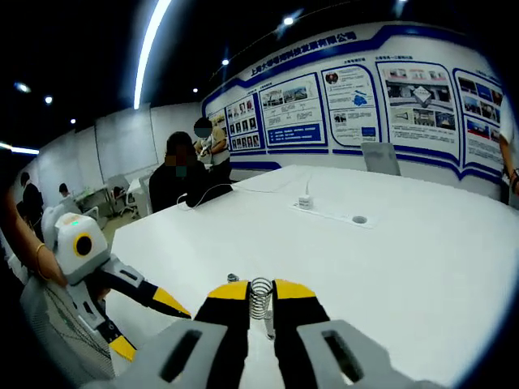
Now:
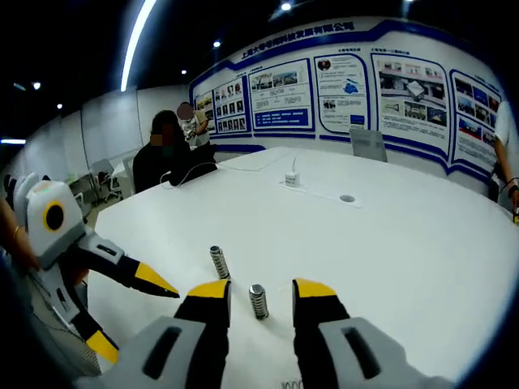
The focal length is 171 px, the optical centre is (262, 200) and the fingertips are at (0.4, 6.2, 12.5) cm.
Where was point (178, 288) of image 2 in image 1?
[191, 310]
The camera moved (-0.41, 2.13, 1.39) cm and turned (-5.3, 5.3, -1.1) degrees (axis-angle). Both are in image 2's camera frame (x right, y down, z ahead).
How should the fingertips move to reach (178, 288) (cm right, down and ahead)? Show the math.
Same point in image 1: (191, 310)
Lens distortion: too large to triangulate
Depth by eye: about 20.2 cm
Right of the camera: about -12.1 cm
Down from the camera: about 12.7 cm
Offset = (right, down, depth) - fingertips = (-12.1, 12.7, 20.2) - (0.4, 6.2, 12.5) = (-12.5, 6.5, 7.7) cm
Is that point where the fingertips would close? no
